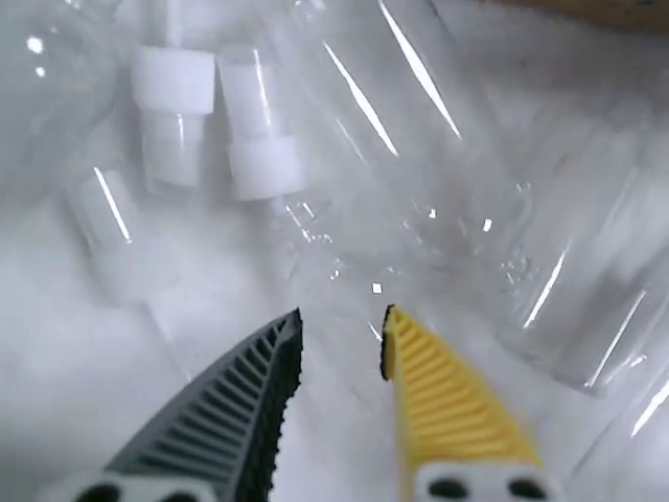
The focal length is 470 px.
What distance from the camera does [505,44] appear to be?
0.538 ft

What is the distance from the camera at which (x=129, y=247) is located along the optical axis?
16.6 cm

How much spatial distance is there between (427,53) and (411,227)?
0.197 feet

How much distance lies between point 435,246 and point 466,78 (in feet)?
0.196

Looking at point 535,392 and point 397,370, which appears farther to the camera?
point 535,392

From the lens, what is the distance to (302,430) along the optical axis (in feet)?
0.606

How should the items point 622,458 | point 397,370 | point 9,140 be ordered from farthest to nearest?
point 622,458 > point 9,140 > point 397,370

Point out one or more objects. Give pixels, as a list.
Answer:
- clear bottles (439, 179)

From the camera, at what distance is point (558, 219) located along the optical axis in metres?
0.178

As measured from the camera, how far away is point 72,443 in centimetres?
17.8

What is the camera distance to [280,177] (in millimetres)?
165

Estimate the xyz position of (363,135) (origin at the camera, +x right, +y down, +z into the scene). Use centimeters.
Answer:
(1.0, -4.1, 16.5)

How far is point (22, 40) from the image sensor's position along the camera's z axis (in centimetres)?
15.2

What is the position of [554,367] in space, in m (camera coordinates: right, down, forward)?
(0.088, 0.046, 0.190)

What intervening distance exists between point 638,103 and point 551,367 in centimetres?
10.5

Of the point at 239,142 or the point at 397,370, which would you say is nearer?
the point at 397,370

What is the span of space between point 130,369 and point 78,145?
0.265 ft

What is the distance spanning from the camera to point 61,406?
0.572 ft
